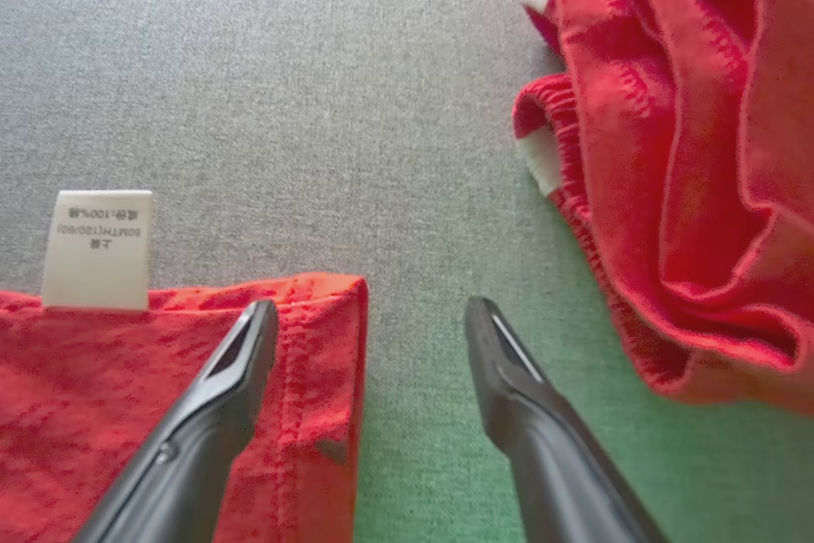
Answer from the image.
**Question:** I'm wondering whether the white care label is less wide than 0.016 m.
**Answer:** no

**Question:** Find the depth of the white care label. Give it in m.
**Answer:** Maybe 0.133 m.

